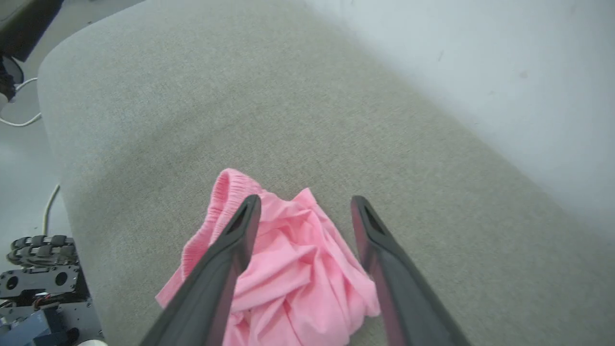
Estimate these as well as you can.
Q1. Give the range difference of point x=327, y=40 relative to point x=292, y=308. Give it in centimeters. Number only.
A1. 23.2

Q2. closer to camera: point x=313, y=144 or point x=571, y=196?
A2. point x=313, y=144

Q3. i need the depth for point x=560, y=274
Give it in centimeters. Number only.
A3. 23.8

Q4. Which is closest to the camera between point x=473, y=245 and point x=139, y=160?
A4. point x=473, y=245

